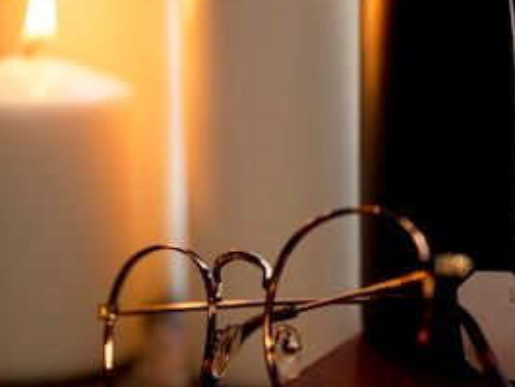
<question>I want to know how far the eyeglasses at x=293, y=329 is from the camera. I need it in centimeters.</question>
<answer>56.7 cm</answer>
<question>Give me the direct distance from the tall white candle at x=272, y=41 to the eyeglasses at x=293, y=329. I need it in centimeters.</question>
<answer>9.6 cm</answer>
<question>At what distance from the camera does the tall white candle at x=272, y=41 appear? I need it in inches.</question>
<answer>24.9 in</answer>
